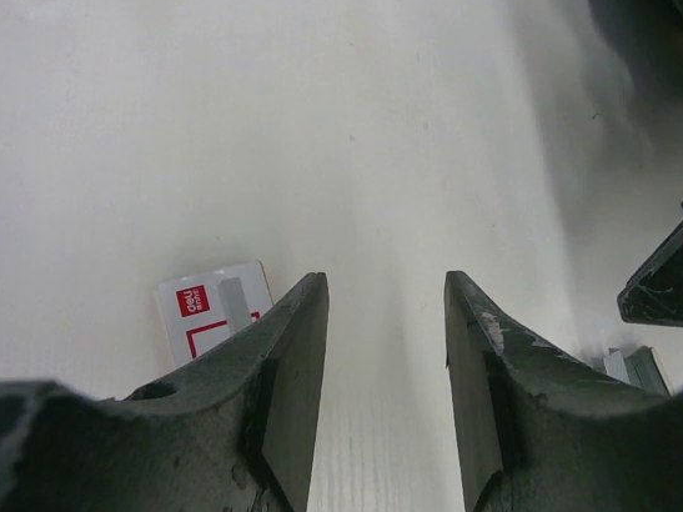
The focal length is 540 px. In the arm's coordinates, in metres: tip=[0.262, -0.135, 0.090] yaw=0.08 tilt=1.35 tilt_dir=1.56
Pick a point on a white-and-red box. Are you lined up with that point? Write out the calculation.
White-and-red box: at (217, 301)
Where the gripper would land if it went straight down: (314, 346)
Gap right in the image ≈ -0.040 m
Gap up in the image ≈ 0.010 m
Image right, in the arm's axes = (cos(yaw), sin(yaw)) = (cos(0.08), sin(0.08)) = (0.997, 0.080)
Image up, in the arm's axes = (-sin(yaw), cos(yaw)) = (-0.080, 0.997)
Move = gap right × image right + gap up × image up = -0.040 × (0.997, 0.080) + 0.010 × (-0.080, 0.997) = (-0.041, 0.007) m
Goal = tip + move = (0.262, -0.135) + (-0.041, 0.007) = (0.221, -0.128) m
Distance to move = √((-0.041)² + 0.007²) = 0.042 m
Lined up (within 0.02 m)? 0.042 ≥ 0.02, so no
